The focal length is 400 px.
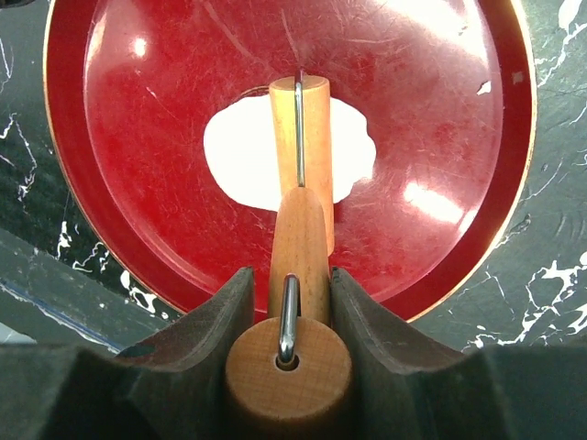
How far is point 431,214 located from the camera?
0.257 meters

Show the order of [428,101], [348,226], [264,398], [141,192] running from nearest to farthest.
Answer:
[264,398]
[428,101]
[348,226]
[141,192]

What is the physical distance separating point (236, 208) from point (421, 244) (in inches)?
5.22

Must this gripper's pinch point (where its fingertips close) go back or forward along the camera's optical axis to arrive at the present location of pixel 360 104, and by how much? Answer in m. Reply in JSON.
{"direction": "forward", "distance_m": 0.092}

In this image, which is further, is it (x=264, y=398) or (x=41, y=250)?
(x=41, y=250)

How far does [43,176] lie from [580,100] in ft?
1.246

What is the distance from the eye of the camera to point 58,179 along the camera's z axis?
323mm

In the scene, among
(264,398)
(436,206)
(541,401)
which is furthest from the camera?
(436,206)

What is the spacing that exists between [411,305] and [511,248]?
0.075 m

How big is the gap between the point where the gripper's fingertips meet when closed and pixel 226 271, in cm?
17.5

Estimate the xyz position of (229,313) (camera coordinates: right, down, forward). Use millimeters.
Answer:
(-15, 22, 96)

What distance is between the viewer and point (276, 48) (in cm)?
24.1

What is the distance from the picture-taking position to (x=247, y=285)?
120 mm

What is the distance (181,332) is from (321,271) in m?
0.070

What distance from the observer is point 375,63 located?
0.230 m

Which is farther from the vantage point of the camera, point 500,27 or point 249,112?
point 249,112

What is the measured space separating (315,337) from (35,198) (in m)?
0.335

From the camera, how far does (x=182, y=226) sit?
0.310 m

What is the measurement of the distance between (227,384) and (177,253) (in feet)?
0.849

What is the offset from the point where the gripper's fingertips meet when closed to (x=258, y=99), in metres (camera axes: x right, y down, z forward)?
(-0.016, -0.095, 0.102)

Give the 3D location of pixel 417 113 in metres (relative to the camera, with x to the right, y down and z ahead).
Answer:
(0.074, -0.063, 0.235)

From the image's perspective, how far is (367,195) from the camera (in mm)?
263

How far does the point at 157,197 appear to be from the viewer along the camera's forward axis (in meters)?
0.305

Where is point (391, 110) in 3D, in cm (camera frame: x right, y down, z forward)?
(5.9, -6.6, 23.8)

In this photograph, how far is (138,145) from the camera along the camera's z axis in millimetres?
290

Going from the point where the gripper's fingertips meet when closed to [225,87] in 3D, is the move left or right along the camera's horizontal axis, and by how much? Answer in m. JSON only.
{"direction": "left", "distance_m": 0.038}

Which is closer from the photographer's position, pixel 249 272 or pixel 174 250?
pixel 249 272
